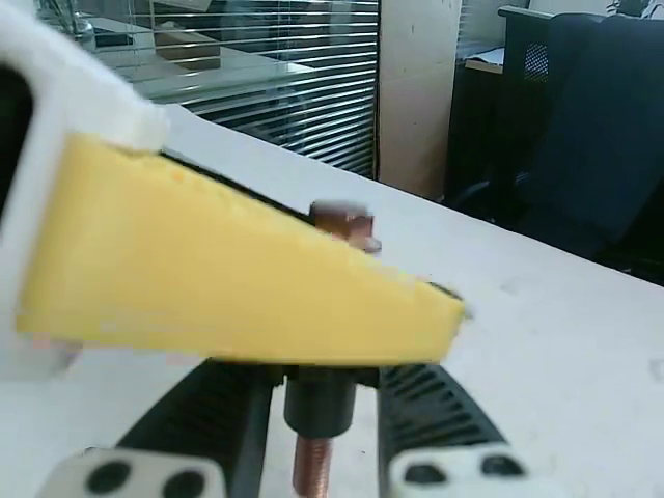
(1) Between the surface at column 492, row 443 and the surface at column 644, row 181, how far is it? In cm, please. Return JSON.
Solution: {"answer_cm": 64.5}
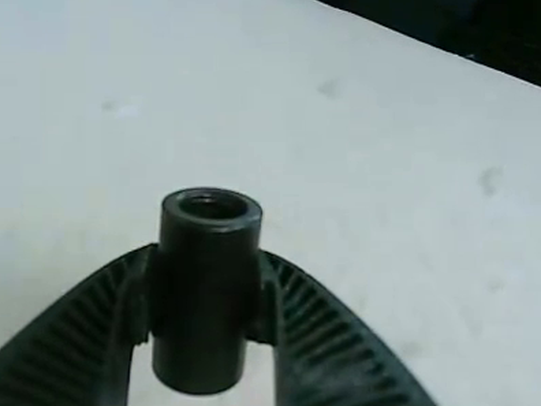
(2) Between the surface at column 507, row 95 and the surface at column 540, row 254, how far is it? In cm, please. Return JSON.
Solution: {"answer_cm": 14.2}
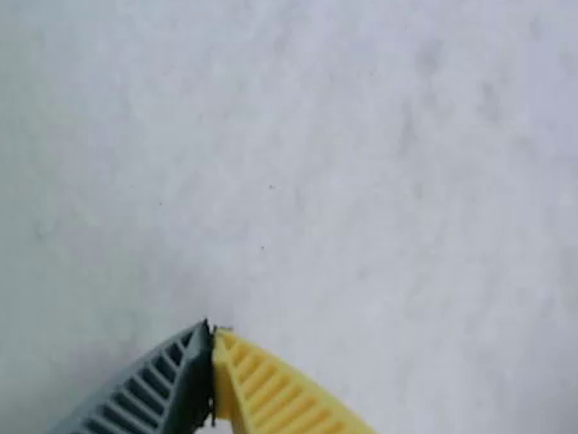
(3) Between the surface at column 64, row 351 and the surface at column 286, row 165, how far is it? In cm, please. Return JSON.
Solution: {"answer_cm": 8.0}
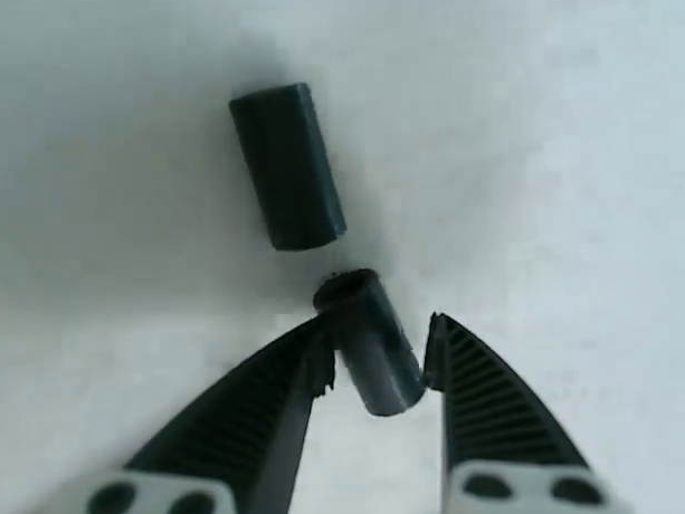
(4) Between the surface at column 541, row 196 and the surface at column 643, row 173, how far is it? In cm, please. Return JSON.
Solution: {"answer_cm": 4.3}
